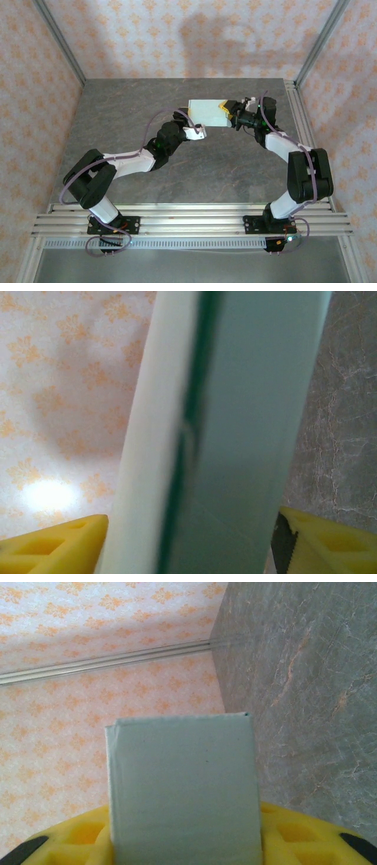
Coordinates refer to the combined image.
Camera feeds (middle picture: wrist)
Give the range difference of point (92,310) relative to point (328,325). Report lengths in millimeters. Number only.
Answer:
138
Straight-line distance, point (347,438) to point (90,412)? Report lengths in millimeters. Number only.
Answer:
417
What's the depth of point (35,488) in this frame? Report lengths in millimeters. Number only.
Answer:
427
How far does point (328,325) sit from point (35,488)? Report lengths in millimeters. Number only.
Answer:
546
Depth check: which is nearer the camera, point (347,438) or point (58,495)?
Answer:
point (347,438)
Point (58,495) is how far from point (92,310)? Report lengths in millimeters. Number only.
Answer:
364
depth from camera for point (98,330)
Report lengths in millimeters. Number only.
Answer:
452
